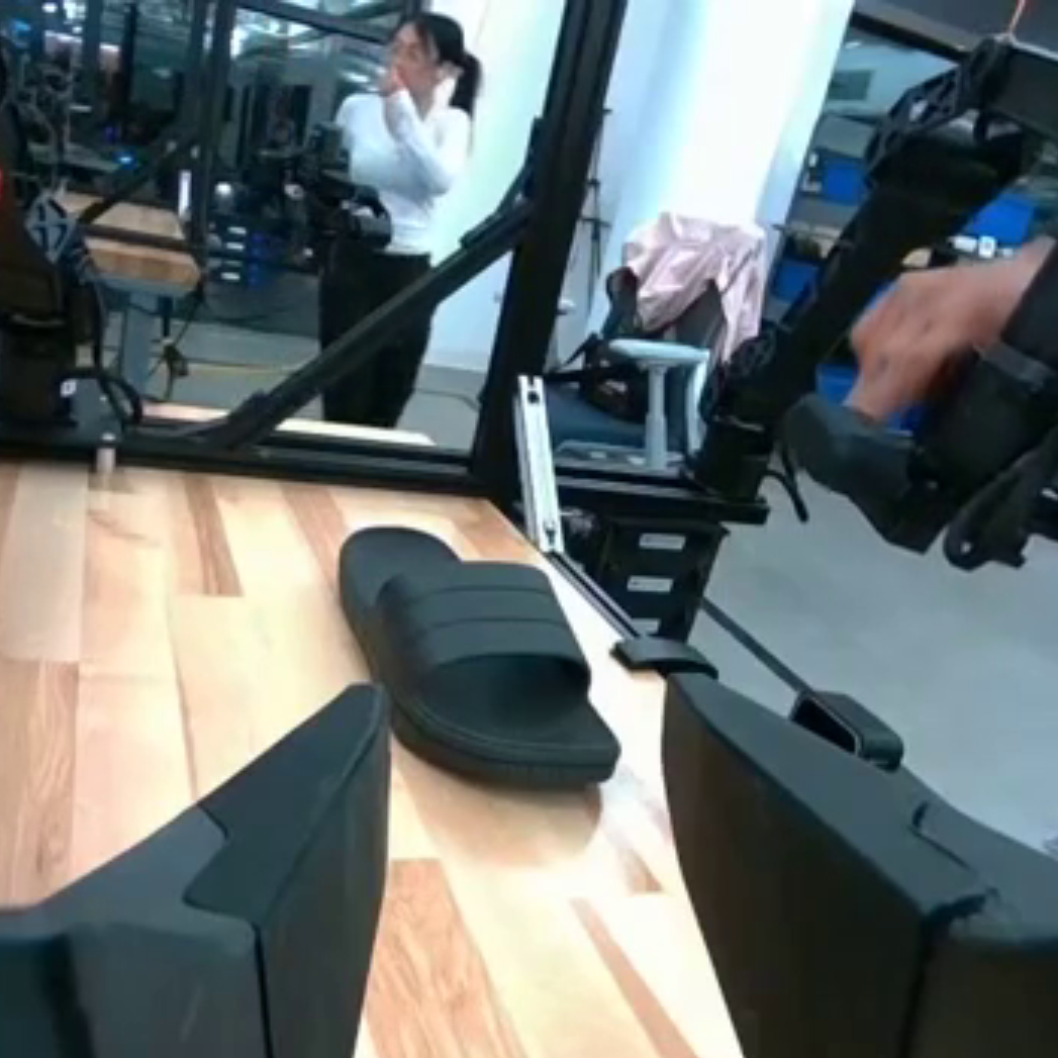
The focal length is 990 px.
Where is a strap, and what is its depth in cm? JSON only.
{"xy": [462, 610], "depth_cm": 48.0}
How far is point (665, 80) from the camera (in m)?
3.490
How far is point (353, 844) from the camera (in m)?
0.081
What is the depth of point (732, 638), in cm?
309.7
